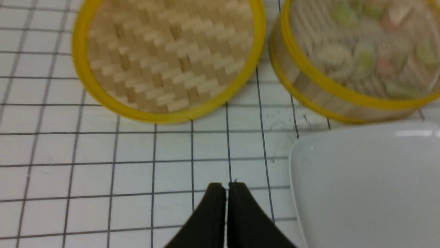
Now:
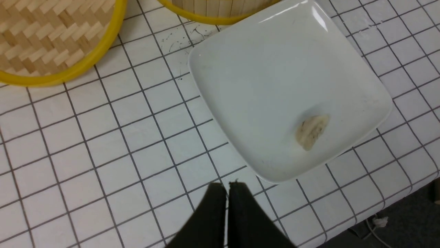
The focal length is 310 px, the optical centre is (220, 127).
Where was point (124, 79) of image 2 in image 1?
[216, 141]
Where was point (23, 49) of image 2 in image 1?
[133, 77]
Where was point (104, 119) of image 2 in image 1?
[180, 176]
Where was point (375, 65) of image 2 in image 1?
out of view
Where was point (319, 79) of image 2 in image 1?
[427, 223]
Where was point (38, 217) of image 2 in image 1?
out of view
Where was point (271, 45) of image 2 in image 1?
[382, 163]
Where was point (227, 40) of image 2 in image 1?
[337, 141]
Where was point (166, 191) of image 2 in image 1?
out of view
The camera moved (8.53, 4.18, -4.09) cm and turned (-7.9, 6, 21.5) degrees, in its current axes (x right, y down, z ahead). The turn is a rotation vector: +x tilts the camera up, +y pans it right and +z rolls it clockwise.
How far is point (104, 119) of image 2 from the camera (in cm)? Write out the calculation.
Match in image 1: (180, 176)
Lens distortion: small
Without the rotation = (180, 176) rotated by (7.9, -6, -21.5) degrees = (161, 151)
Disparity in x = 161 - 104 = 57 px
Pixels from centre = 161 - 220 = -59 px
Depth = (focal length * move right - pixels from centre * move ahead) / disparity = (310 * 8.53 - (-59) * (-4.09)) / 57 = (2644.3 - 241.31) / 57 = 2402.99 / 57 = 42.2 cm
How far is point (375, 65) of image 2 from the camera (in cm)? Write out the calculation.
Match in image 1: out of view, so can't triangulate
Estimated depth: about 48.6 cm
